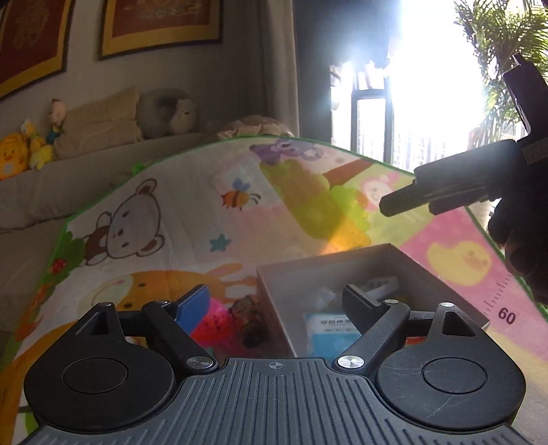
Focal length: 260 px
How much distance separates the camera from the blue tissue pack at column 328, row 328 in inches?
9.2
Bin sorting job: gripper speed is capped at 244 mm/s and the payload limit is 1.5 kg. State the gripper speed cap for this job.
The gripper speed is capped at 244 mm/s.
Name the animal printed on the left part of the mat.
A cartoon bear
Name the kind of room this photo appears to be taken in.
A living room
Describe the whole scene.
A black gripper reaches in from the bottom of the view toward a colorful printed mat, where an open grey bin holds several items, including a blue and white package. Another black robotic part enters from the right. Behind the mat are a sofa with plush toys, a curtain and a bright window.
